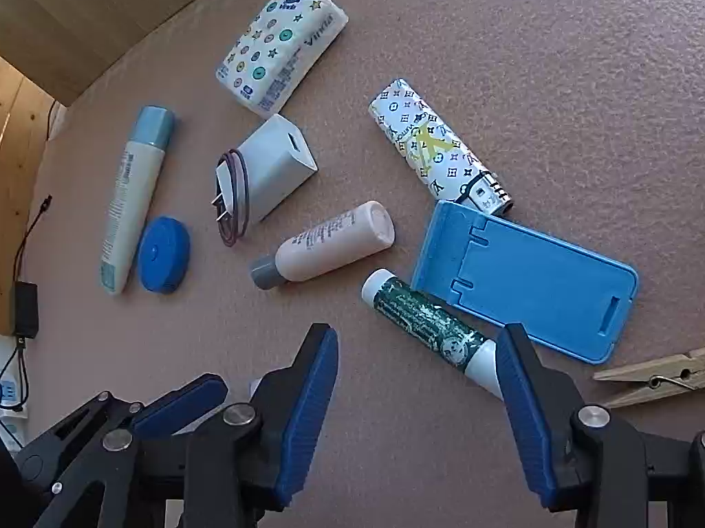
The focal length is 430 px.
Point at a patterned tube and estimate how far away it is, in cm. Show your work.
Pixel: (437, 150)
Endpoints: (417, 176), (458, 137)
Size in the image = sqrt((458 - 417)**2 + (176 - 137)**2) = 57 px
Physical size ~ 2.3 cm
Distance = focal length * physical size / size in the image = 430 * 2.3 / 57 = 17.4 cm
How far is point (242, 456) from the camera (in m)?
0.067
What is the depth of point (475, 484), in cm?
13.9
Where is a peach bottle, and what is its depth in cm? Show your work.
Pixel: (331, 247)
Endpoints: (312, 228), (331, 271)
Size in the image = sqrt((331 - 312)**2 + (271 - 228)**2) = 47 px
Physical size ~ 2.0 cm
Distance = focal length * physical size / size in the image = 430 * 2.0 / 47 = 18.3 cm
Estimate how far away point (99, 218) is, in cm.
31.9
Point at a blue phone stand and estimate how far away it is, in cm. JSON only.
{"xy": [523, 281], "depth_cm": 14.4}
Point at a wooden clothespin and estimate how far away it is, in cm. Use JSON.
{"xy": [678, 370], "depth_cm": 11.2}
